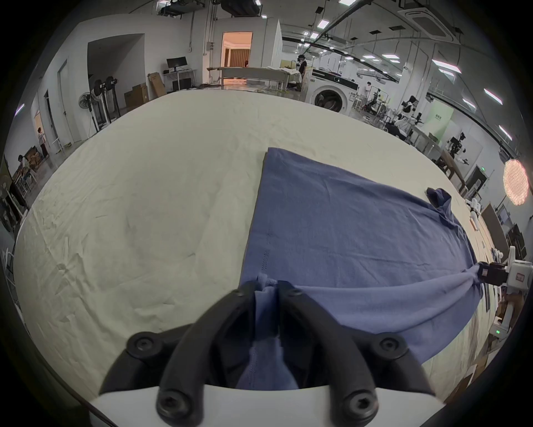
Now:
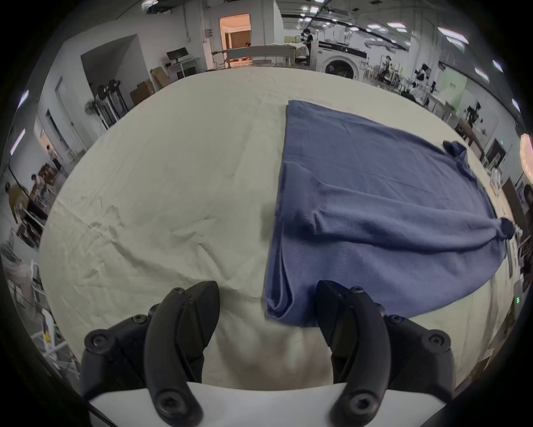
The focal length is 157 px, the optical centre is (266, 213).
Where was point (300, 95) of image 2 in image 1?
[283, 137]
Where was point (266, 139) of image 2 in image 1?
[234, 205]
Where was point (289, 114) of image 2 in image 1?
[266, 168]
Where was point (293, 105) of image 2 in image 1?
[272, 156]
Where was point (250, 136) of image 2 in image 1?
[217, 199]
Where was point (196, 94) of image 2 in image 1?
[177, 120]
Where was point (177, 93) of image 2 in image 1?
[161, 113]
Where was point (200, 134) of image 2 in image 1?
[166, 185]
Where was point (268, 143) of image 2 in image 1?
[235, 211]
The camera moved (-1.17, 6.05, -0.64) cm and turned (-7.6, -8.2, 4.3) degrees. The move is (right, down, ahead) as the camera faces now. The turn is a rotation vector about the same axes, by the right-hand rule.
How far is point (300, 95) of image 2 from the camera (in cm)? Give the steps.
Match in image 1: (283, 137)
Lens distortion: too large to triangulate
Depth by eye ≈ 27.4 cm
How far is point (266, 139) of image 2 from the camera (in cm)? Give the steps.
Match in image 1: (234, 205)
Lens distortion: too large to triangulate
Depth by eye ≈ 17.8 cm
